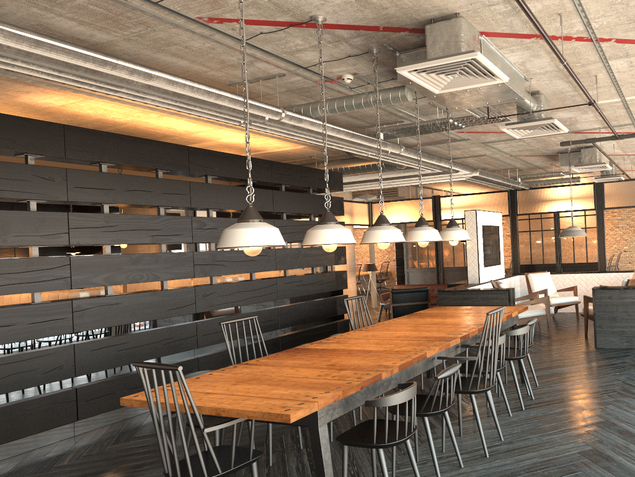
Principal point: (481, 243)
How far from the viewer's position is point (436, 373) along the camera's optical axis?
614cm

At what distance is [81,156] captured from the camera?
4.65 meters

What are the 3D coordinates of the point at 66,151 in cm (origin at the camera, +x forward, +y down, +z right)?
(454, -81, -365)

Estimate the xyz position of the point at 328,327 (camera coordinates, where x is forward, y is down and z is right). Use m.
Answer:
(7.70, 1.25, -2.28)

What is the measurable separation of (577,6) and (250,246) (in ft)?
8.57

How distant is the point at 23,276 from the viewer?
13.8ft

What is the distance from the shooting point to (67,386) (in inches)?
178

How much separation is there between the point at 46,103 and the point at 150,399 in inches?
169

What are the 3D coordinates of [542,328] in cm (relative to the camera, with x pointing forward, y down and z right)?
(888, 146, 107)

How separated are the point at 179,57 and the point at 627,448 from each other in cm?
453

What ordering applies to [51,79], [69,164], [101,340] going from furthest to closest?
[69,164]
[101,340]
[51,79]

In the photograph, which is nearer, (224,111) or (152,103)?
(152,103)

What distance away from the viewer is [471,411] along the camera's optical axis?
184 inches

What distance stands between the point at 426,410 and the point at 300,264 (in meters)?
4.54

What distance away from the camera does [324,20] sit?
3.50 meters

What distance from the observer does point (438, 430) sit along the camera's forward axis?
167 inches

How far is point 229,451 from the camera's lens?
2783 mm

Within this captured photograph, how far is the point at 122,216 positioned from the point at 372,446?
12.7 ft

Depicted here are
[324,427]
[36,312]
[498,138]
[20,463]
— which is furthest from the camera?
[498,138]

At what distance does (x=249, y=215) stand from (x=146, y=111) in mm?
3755

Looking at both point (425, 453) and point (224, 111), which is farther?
point (224, 111)

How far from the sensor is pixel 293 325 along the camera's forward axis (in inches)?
277

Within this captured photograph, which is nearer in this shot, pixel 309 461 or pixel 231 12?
pixel 231 12
